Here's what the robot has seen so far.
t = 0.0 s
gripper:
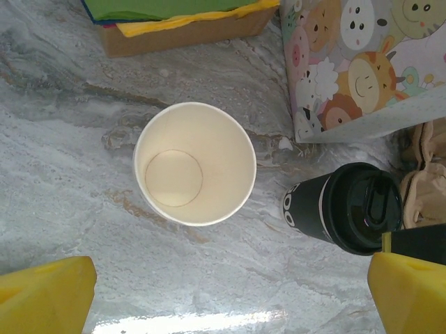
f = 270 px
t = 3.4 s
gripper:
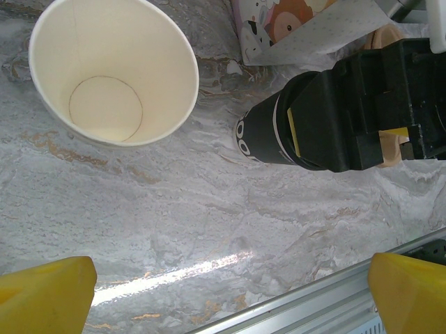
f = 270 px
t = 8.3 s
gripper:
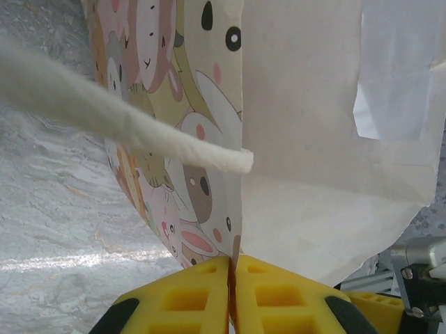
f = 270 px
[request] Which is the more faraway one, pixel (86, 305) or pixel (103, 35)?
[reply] Farther: pixel (86, 305)
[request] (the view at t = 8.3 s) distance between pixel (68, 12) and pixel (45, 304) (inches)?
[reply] Around 12.0 inches, point to point.
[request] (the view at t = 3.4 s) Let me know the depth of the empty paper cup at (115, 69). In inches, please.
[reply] Looks like 9.1 inches.
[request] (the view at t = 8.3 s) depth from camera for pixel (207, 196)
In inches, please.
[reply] Roughly 3.7 inches.
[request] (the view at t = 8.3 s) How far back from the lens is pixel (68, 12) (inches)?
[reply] Roughly 10.7 inches.
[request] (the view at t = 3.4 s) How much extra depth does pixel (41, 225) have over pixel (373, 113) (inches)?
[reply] Roughly 3.4 inches farther from the camera.
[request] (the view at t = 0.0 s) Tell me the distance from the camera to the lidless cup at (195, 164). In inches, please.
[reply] The depth is 11.8 inches.
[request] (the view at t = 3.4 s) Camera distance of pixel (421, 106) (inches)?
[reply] 5.3 inches or so.
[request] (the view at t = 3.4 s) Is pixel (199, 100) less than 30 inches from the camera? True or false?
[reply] true
